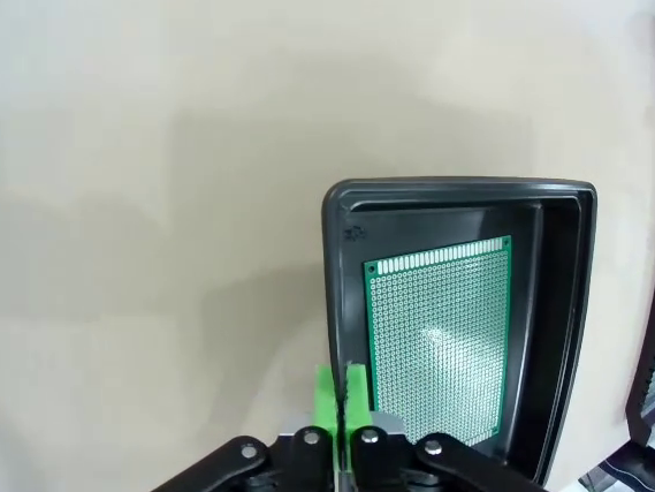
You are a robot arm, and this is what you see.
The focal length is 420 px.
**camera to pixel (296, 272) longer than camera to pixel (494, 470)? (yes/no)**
Yes

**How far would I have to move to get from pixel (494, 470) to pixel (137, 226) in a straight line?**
They're about 0.166 m apart.

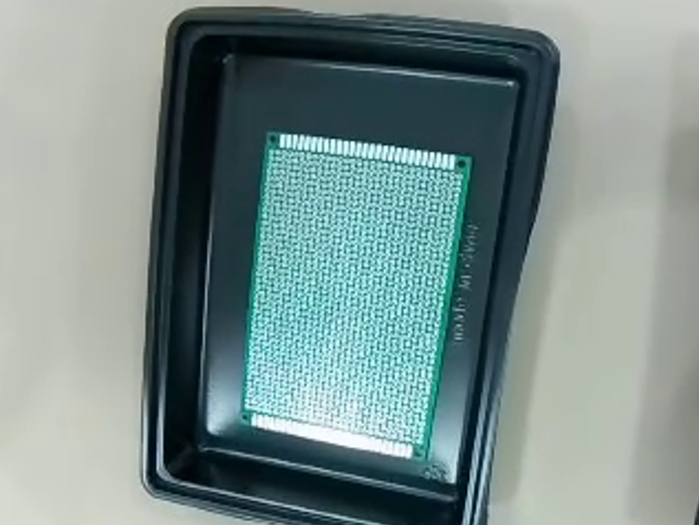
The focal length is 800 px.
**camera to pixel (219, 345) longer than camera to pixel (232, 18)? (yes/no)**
Yes

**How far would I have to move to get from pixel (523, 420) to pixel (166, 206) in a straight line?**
They're about 0.158 m apart.

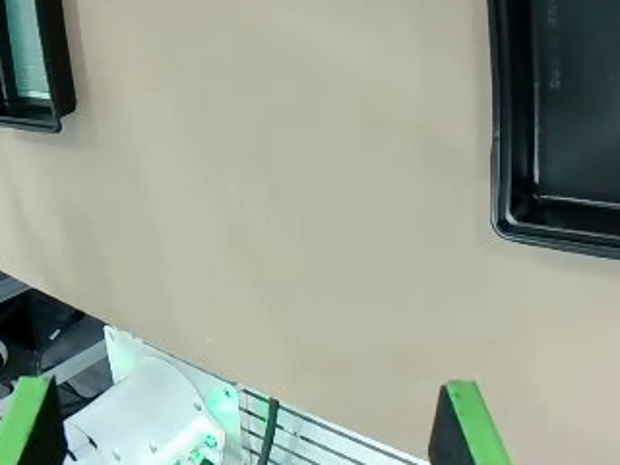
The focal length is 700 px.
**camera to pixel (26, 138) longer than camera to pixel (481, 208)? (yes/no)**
Yes

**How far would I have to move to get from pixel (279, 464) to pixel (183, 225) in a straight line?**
They're about 0.384 m apart.

